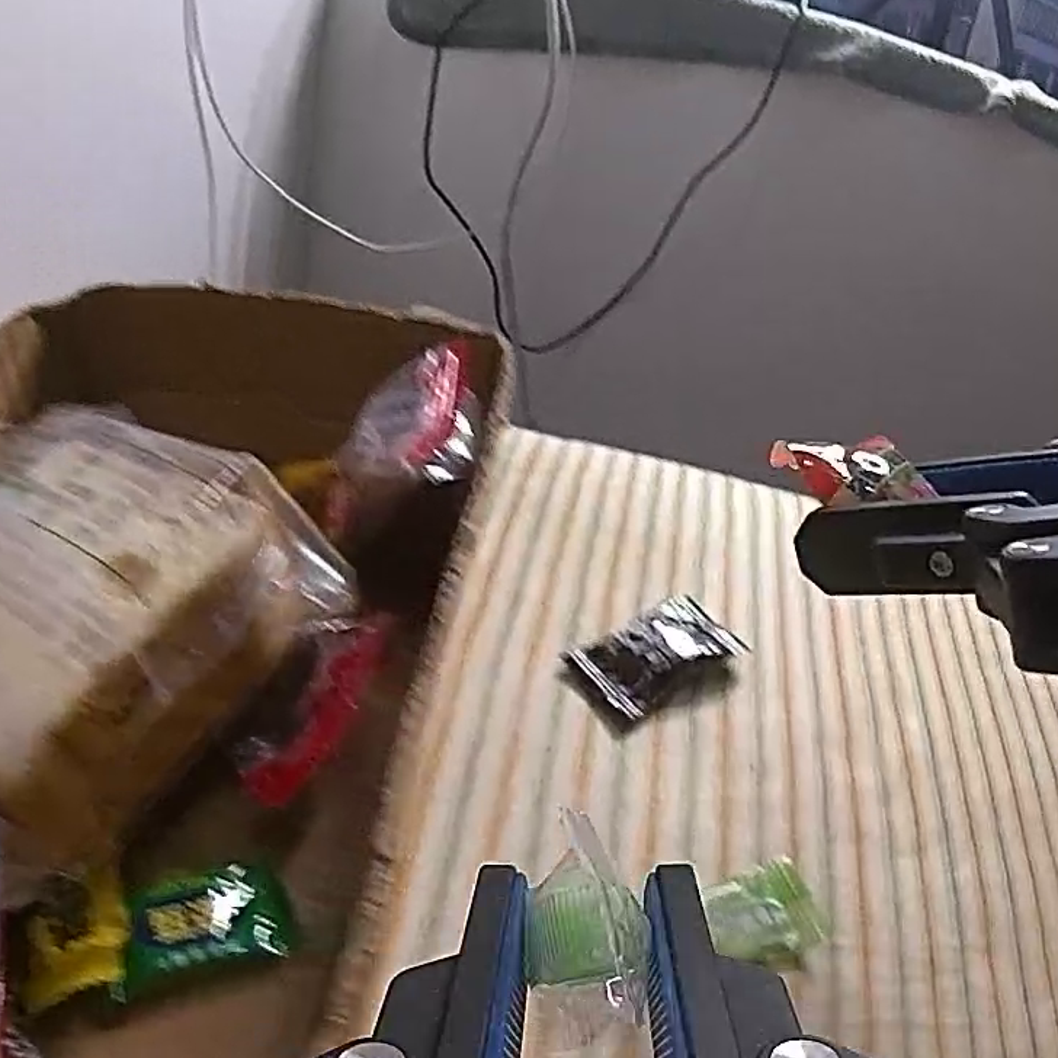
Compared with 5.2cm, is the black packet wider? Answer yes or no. no
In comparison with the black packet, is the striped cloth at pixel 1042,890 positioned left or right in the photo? right
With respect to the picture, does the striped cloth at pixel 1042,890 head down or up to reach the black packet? up
